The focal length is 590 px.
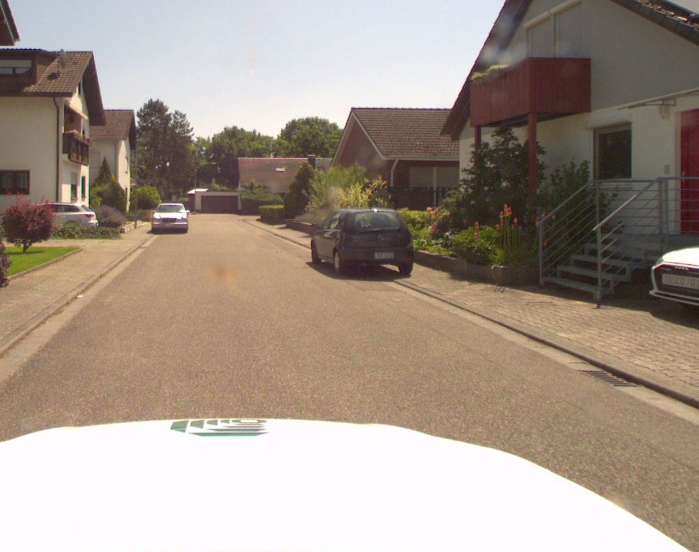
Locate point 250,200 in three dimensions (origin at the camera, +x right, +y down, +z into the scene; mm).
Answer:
(-11215, -8166, 64233)

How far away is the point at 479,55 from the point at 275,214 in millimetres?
25059

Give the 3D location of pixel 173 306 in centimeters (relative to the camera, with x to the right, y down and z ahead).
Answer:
(-251, 45, 815)

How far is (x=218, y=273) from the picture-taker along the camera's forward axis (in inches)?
467

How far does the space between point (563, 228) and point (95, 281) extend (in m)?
9.32

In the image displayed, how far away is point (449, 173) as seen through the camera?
29.6m

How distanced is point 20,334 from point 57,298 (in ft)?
7.78

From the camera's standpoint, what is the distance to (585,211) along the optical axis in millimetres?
12730

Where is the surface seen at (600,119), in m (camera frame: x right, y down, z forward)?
(4.99, -3.28, 13.48)

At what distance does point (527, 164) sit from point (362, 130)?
59.5ft

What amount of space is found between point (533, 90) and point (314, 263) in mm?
6074

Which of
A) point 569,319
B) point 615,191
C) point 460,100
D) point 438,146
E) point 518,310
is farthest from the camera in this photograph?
point 438,146

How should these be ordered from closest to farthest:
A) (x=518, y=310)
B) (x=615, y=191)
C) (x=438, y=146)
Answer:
(x=518, y=310)
(x=615, y=191)
(x=438, y=146)

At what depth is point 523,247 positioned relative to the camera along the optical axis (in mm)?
12114

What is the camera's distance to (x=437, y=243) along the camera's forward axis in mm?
15867

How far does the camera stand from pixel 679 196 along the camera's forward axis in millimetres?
11973

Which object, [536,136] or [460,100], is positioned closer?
[536,136]

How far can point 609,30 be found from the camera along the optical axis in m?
13.1

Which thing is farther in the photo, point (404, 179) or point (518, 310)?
point (404, 179)

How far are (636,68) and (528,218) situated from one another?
340 centimetres

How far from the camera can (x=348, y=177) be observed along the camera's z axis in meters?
27.4

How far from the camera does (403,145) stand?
1096 inches

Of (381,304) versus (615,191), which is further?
(615,191)
